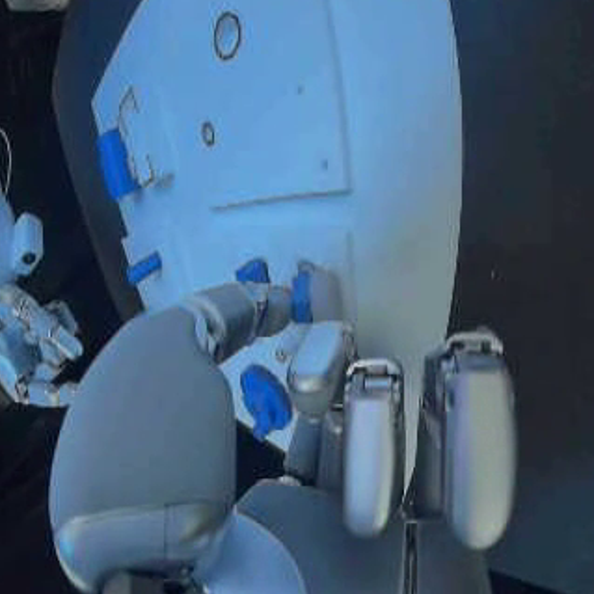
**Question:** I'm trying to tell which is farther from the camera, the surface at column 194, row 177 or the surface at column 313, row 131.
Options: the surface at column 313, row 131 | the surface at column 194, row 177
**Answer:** the surface at column 194, row 177

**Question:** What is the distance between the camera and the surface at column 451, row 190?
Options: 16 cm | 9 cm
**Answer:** 9 cm

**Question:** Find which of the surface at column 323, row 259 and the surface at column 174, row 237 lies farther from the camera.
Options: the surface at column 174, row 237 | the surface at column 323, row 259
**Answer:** the surface at column 174, row 237

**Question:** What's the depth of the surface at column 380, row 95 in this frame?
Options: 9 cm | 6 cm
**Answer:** 9 cm

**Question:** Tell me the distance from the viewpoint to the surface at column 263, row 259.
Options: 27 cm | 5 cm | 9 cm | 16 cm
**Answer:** 16 cm

